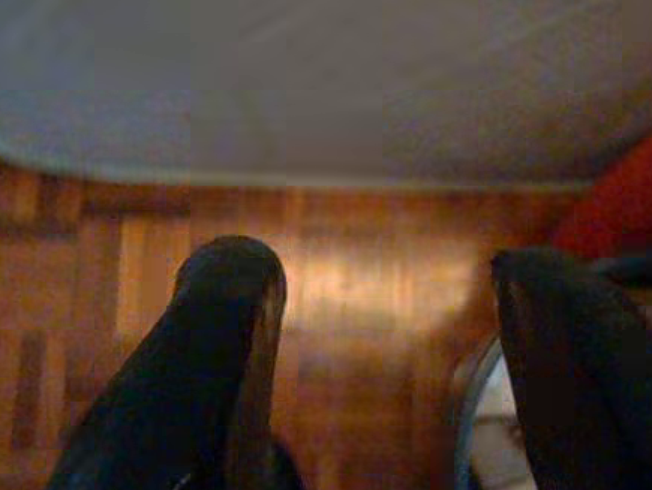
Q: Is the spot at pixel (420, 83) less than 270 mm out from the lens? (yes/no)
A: no
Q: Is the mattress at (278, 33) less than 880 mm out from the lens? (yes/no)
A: yes
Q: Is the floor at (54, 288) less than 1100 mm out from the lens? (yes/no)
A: yes
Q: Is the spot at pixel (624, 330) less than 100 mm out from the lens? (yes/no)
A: yes
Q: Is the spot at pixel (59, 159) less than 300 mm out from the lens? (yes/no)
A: no
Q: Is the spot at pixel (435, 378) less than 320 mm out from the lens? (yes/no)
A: no
